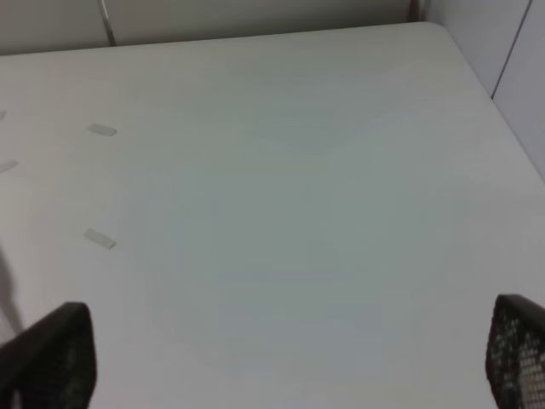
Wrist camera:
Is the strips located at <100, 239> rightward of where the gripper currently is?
nope
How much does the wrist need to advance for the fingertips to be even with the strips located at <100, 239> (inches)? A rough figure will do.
12 in
